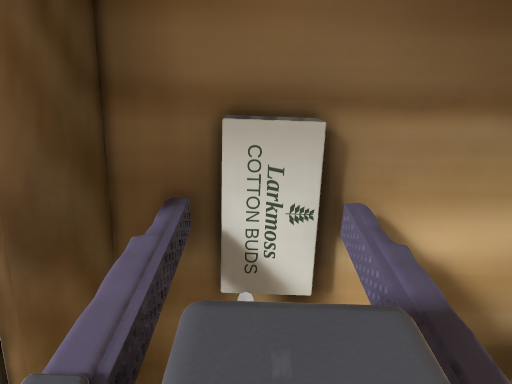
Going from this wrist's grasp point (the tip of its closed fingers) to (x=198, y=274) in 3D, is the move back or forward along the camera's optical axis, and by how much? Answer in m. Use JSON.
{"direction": "forward", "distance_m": 0.031}

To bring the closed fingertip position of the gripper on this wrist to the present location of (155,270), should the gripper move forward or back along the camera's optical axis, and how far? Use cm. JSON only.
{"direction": "back", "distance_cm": 5.7}

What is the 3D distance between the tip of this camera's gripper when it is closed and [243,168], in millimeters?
25

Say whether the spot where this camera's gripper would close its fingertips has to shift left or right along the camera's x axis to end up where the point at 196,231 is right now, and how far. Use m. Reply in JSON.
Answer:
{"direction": "left", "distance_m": 0.036}

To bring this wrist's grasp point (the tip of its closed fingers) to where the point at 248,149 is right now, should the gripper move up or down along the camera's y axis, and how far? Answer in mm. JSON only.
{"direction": "up", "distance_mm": 30}

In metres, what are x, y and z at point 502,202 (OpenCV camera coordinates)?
(0.127, 0.005, 0.188)

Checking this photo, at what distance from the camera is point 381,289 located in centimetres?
11.5

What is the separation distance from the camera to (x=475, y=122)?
176 mm

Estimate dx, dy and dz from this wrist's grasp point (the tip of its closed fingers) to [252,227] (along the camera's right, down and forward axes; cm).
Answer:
(-0.6, 0.5, 0.1)

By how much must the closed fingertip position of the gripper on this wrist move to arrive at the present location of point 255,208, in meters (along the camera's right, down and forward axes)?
(-0.005, -0.004, -0.002)

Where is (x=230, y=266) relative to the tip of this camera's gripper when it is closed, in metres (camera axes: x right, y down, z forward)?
(-0.017, 0.024, 0.006)

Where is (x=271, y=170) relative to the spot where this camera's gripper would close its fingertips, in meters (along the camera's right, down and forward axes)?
(0.002, -0.021, -0.006)

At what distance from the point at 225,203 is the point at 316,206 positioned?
0.137 feet

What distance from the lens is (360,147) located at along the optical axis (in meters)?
0.180

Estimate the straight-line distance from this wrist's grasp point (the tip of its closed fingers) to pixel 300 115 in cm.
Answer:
5.2

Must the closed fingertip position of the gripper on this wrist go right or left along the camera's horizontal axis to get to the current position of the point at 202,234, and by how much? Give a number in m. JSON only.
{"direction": "left", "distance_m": 0.033}

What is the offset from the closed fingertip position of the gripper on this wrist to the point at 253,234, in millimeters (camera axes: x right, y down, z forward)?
(-6, 9, 2)

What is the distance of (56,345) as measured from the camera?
5.56 inches

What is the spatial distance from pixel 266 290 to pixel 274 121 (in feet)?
0.268

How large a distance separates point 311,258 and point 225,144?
68mm
